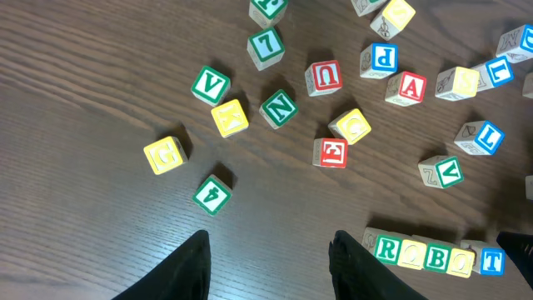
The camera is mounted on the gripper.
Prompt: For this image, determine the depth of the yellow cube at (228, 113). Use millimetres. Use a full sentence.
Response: The depth of the yellow cube at (228, 113) is 275 millimetres.

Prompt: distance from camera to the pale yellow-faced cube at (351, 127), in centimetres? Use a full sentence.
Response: The pale yellow-faced cube at (351, 127) lies at roughly 29.0 centimetres from the camera.

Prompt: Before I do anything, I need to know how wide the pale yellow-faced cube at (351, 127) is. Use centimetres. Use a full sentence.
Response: The pale yellow-faced cube at (351, 127) measures 3.6 centimetres across.

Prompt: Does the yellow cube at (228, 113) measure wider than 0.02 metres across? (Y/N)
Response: Y.

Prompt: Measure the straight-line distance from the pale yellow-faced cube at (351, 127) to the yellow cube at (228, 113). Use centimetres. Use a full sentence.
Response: The pale yellow-faced cube at (351, 127) and the yellow cube at (228, 113) sit about 13.0 centimetres from each other.

